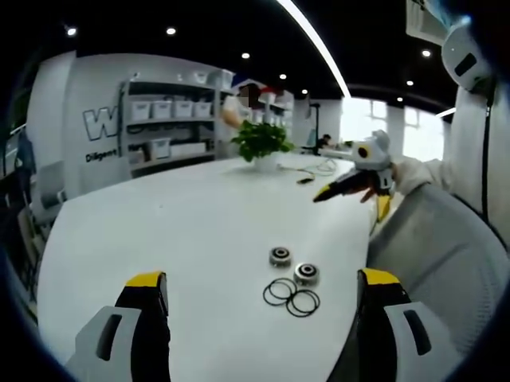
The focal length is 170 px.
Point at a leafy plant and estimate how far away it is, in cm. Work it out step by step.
Location: (260, 139)
Opposite edges: (238, 143), (285, 131)
Size in pixels = √((285 - 238)² + (143 - 131)²) = 49 px
True size ≈ 27.2 cm
Distance from the camera = focal length × true size / size in pixels = 170 × 27.2 / 49 = 94.4 cm
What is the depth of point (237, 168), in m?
1.091
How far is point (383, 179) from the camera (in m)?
0.269
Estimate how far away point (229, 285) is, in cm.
23.8
